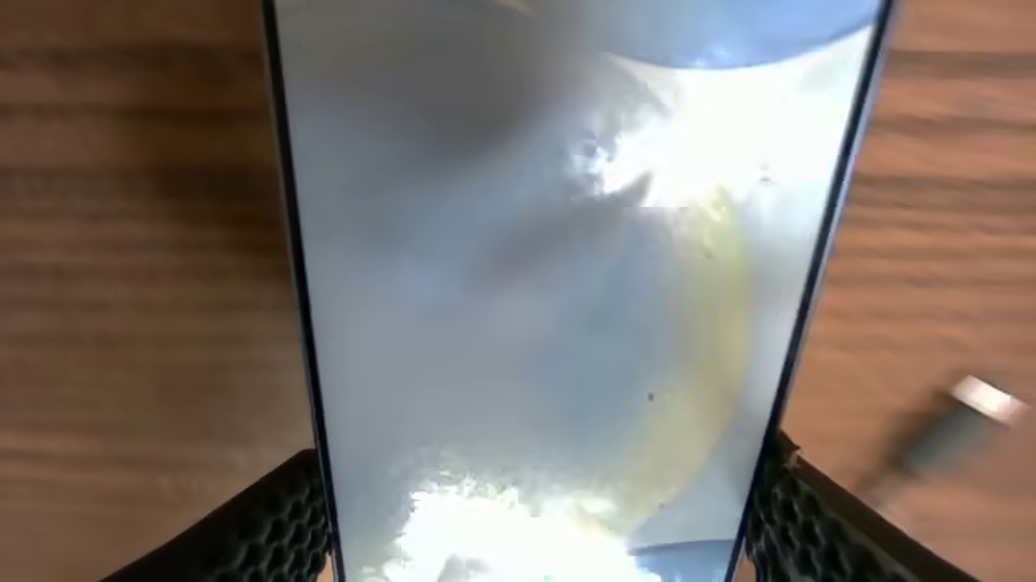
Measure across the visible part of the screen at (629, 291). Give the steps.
True size ≈ 7.3 cm
Opposite edges: (298, 291), (816, 291)
Size in pixels = 816 - 298 = 518 px
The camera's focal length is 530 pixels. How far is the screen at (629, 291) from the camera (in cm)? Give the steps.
Distance from the camera = focal length * true size / size in pixels = 530 * 7.3 / 518 = 7.5 cm
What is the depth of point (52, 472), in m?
0.119
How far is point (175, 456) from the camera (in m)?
0.120
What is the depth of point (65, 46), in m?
0.073
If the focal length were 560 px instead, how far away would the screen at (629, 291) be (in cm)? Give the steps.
Distance from the camera = focal length * true size / size in pixels = 560 * 7.3 / 518 = 7.9 cm
